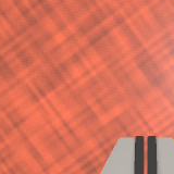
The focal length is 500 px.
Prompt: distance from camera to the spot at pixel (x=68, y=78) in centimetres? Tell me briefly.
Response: The depth of the spot at pixel (x=68, y=78) is 20.2 cm.

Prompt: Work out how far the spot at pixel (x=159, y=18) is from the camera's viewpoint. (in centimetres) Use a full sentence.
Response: The distance from the camera to the spot at pixel (x=159, y=18) is 19.4 cm.

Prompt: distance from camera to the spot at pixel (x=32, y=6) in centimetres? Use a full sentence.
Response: The range from the camera to the spot at pixel (x=32, y=6) is 20.2 cm.

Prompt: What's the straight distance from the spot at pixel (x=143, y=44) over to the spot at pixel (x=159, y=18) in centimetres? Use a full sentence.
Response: The straight-line distance between the spot at pixel (x=143, y=44) and the spot at pixel (x=159, y=18) is 1.2 cm.

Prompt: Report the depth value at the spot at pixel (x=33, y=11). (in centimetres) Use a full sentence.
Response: The spot at pixel (x=33, y=11) has a depth from the camera of 20.2 cm.

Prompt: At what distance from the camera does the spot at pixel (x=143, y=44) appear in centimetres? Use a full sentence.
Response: Along the camera's viewing axis, the spot at pixel (x=143, y=44) is 19.6 cm out.

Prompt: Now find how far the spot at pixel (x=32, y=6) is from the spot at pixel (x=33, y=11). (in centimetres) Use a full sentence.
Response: distance from the spot at pixel (x=33, y=11) to the spot at pixel (x=32, y=6) is roughly 0.2 cm

